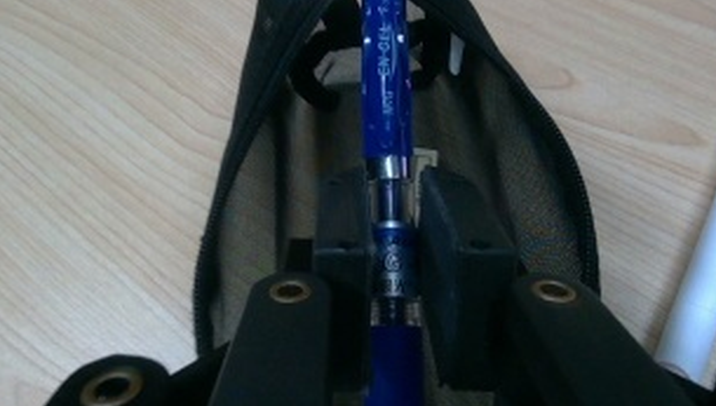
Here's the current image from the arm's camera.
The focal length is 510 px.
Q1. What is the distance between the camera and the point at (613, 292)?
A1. About 17.5 centimeters.

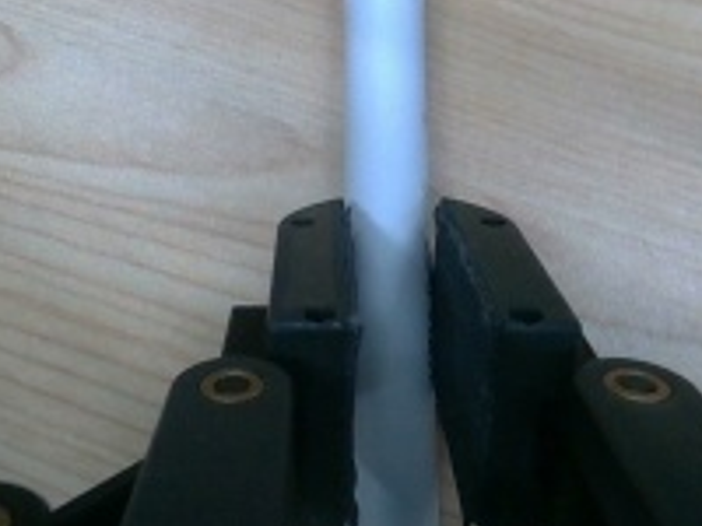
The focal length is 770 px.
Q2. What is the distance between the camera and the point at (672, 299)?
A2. About 11.6 centimeters.

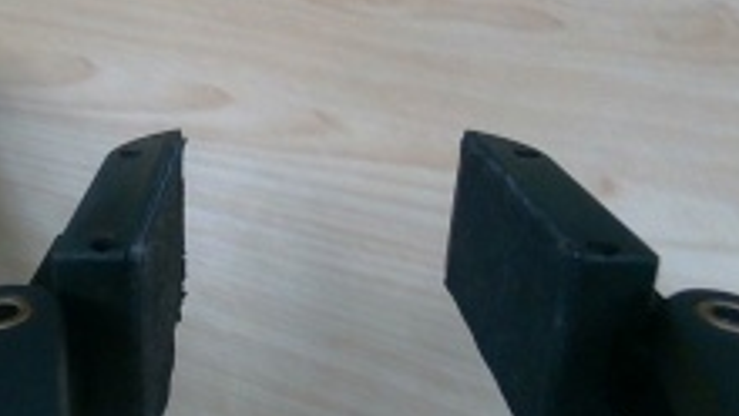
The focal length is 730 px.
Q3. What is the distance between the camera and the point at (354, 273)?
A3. About 20.4 centimeters.

